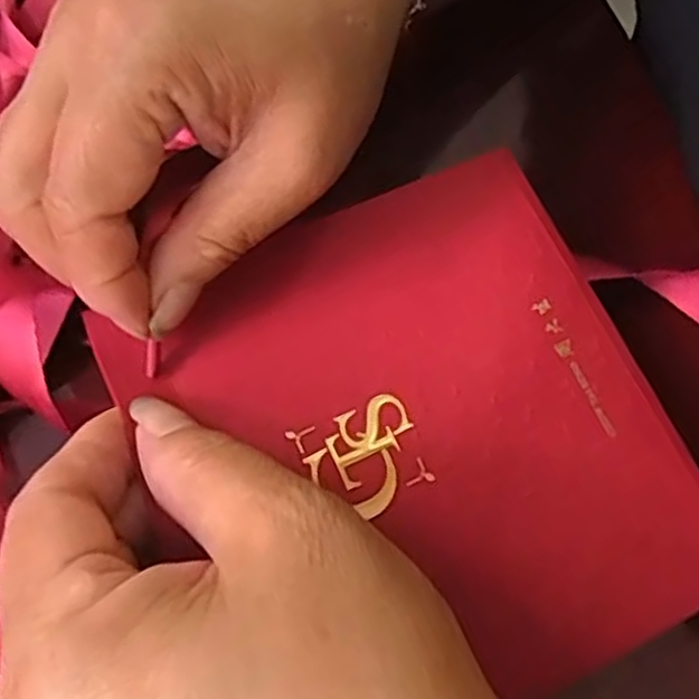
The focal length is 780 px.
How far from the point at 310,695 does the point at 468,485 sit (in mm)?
83

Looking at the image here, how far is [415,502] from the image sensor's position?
0.202m

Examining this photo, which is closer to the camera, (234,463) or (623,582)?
(234,463)

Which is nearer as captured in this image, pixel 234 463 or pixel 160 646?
pixel 160 646

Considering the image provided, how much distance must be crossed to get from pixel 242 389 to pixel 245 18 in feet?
0.312

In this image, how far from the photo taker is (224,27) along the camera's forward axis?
163 mm

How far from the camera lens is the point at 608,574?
0.694 ft

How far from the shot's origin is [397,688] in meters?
0.137

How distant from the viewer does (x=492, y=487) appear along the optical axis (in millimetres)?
206

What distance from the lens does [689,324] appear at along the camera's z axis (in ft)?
0.851

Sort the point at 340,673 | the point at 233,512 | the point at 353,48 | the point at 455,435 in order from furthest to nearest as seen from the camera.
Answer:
1. the point at 455,435
2. the point at 353,48
3. the point at 233,512
4. the point at 340,673

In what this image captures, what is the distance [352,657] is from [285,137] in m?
0.109

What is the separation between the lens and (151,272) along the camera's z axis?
0.198 meters

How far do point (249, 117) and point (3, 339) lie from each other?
8.9 cm

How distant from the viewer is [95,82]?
6.38 inches

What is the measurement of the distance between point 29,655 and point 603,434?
146 millimetres

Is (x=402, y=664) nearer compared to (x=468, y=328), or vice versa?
(x=402, y=664)

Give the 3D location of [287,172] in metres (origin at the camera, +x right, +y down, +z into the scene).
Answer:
(-0.015, -0.044, 0.184)

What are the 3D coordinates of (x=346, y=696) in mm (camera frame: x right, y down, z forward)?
(0, 52, 134)

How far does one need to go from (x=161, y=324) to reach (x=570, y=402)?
0.367 feet

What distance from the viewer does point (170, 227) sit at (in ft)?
0.640

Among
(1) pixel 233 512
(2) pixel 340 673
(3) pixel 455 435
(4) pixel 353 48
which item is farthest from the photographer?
(3) pixel 455 435

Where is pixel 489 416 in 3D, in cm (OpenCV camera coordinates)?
(3.7, 1.6, 21.1)
